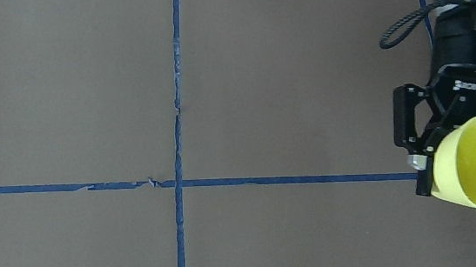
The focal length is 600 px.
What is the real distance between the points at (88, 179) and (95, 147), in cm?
4.8
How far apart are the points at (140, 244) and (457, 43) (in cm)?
46.8
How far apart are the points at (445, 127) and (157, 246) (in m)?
0.41
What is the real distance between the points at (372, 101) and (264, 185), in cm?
21.5
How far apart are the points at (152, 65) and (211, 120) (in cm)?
12.7
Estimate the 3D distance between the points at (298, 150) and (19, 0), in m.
0.49
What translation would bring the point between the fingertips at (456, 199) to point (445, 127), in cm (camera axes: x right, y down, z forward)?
-1.5, -7.0, -1.1
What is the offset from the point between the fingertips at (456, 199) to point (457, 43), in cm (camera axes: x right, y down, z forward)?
-0.4, -14.9, -1.1
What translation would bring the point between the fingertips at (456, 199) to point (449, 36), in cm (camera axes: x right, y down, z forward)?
-0.8, -15.6, -0.4
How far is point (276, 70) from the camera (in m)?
0.92
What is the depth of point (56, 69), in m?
0.90
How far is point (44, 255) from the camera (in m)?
0.79
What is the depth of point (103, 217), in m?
0.81
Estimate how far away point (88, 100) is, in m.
0.88
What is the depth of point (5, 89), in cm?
88.3
